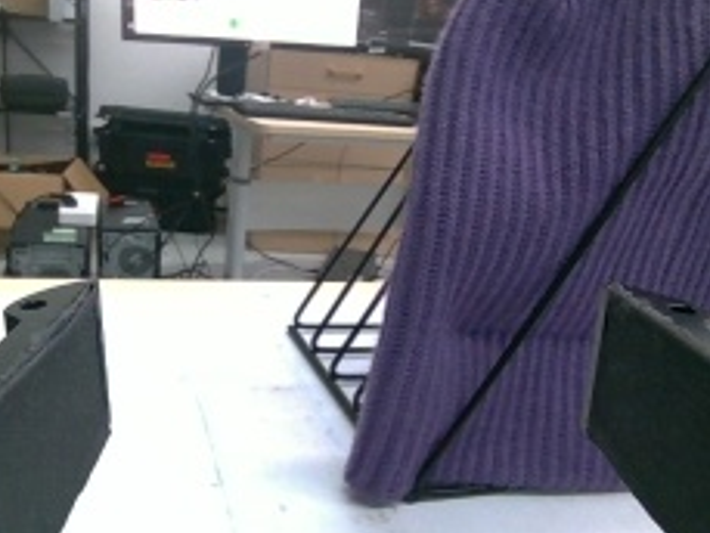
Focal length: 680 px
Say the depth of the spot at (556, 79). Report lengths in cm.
25.1
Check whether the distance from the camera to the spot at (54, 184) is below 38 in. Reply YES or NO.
NO
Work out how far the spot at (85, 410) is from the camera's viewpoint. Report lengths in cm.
8.8
